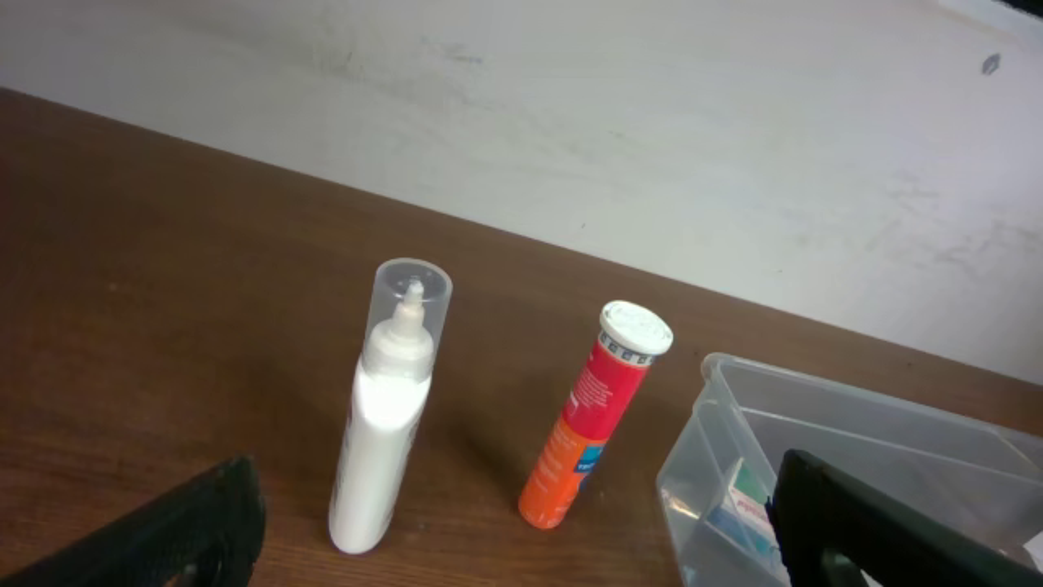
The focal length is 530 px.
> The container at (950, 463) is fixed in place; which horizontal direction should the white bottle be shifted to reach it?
right
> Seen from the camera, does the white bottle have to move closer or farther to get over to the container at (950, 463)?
farther
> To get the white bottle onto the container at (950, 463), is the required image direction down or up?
down
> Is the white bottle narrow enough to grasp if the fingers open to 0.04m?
yes
